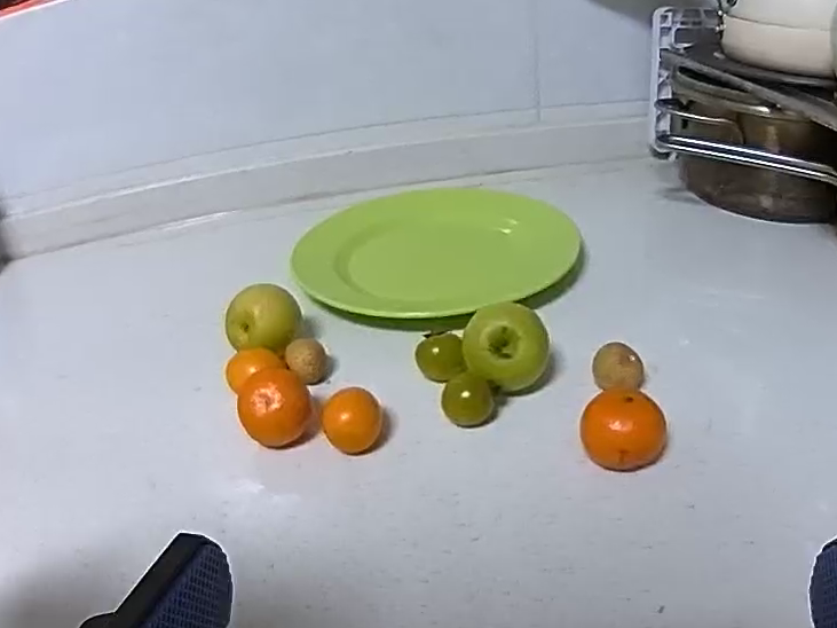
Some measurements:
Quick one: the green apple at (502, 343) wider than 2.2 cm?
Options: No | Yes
Yes
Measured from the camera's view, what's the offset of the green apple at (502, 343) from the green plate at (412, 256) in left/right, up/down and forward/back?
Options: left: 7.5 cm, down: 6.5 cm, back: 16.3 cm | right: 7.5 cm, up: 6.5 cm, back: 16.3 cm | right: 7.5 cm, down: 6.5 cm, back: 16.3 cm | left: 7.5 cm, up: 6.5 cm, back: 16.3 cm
right: 7.5 cm, down: 6.5 cm, back: 16.3 cm
